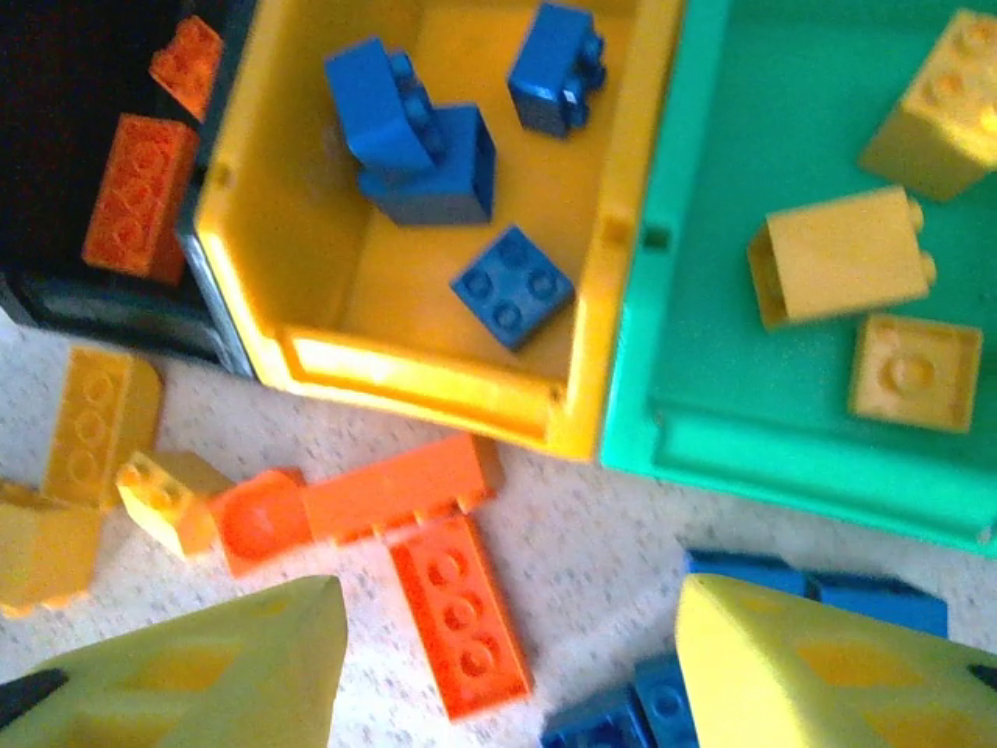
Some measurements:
Q: Which direction, up or down in its own view, must the hand go to point right at the blue lego located at 558,66?
A) up
B) down
A: A) up
Q: Would you say the orange brick located at 441,564 is left or right of the gripper?
A) right
B) left
A: B) left
Q: Would moving the gripper 0.09 metres in its pointing direction leave it still before the yellow container located at 348,312?
A) No
B) Yes
A: B) Yes
Q: State whether the green container located at 739,388 appears left or right of the gripper.
A) left
B) right
A: B) right
Q: Does the blue lego located at 558,66 lie left or right of the jaws?
A) left
B) right
A: B) right
